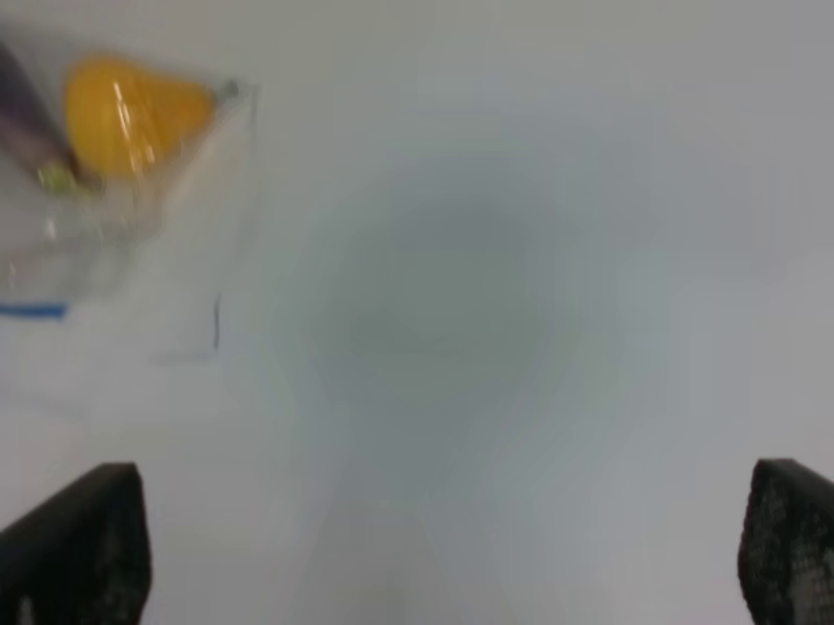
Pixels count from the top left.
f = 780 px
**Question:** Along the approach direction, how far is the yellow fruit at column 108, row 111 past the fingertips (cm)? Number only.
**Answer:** 37

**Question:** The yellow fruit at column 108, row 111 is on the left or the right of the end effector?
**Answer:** left

